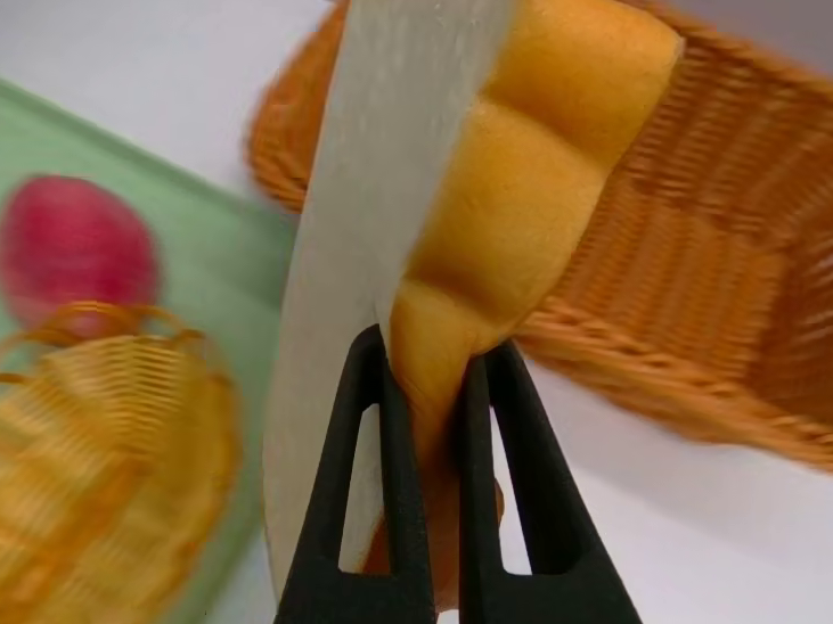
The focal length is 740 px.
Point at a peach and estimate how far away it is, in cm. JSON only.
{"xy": [73, 243], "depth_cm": 29.8}
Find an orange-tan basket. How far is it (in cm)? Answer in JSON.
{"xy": [774, 302], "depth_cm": 39.0}
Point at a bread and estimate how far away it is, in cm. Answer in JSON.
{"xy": [444, 199], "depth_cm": 9.2}
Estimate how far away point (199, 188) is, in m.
0.389
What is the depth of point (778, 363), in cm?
36.1
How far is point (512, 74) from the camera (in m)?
0.084
